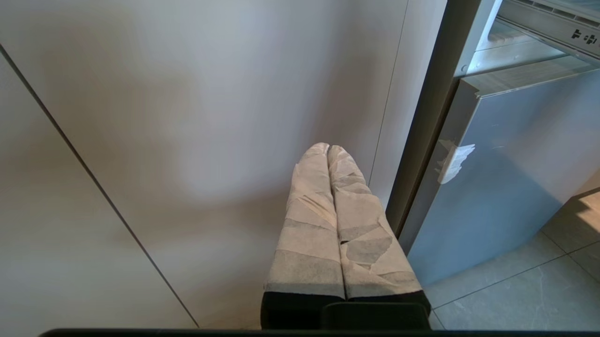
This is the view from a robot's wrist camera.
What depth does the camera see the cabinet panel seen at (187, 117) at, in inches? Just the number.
15.5
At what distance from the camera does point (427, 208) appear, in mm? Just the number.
641
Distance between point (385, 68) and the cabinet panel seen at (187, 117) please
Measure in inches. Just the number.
11.6
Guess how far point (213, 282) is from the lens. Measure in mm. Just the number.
685
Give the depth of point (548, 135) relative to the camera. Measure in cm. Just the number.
59.8
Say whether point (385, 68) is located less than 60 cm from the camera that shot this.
Yes.
